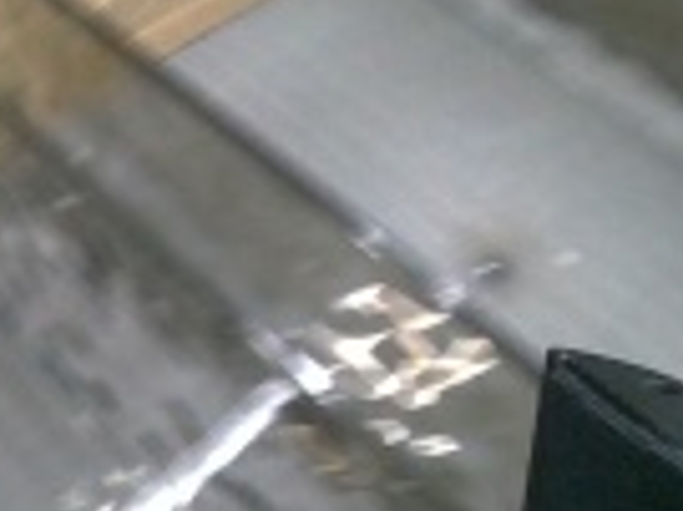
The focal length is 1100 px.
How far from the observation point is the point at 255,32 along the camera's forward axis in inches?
13.02

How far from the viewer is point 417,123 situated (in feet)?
1.05

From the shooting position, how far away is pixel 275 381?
179 mm

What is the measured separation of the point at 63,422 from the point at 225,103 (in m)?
0.11

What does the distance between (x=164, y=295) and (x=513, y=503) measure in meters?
0.07

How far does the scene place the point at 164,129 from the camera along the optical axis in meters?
0.22

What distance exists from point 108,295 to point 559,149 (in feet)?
0.53

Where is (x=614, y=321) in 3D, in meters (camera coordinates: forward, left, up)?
(0.290, -0.065, -0.017)

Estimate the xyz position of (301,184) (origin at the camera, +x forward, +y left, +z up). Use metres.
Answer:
(0.197, 0.008, 0.012)

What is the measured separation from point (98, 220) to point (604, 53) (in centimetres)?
19.6

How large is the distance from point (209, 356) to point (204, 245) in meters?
0.04

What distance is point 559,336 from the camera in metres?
0.28

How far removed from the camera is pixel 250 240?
8.49 inches

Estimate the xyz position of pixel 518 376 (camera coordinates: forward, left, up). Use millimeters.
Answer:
(184, -27, -20)

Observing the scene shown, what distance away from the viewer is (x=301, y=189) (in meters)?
0.20

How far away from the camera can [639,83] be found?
0.34 m

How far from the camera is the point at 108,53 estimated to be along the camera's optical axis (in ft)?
0.70
